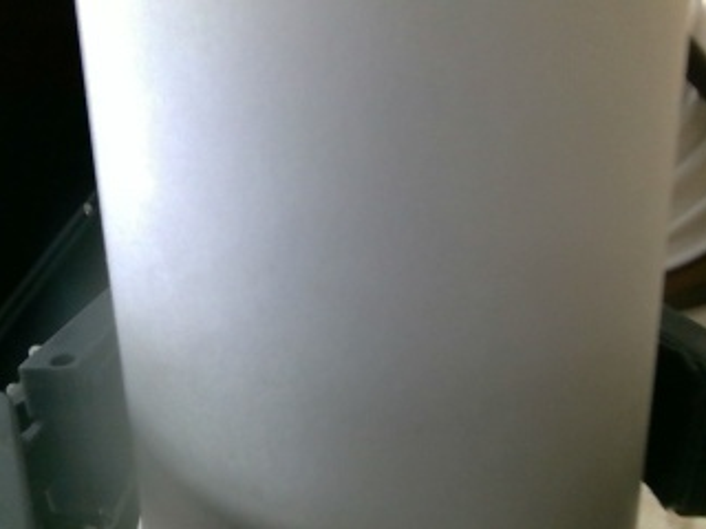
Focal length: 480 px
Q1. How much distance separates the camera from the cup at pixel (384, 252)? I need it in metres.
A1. Around 0.048 m

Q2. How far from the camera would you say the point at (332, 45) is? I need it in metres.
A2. Around 0.043 m

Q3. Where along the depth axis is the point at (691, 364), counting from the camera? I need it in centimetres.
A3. Around 6.9 cm

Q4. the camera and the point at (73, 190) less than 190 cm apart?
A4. Yes

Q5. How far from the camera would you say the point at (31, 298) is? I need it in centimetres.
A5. Around 103.4 cm

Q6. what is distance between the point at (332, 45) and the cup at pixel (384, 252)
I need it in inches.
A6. Around 0.8 in

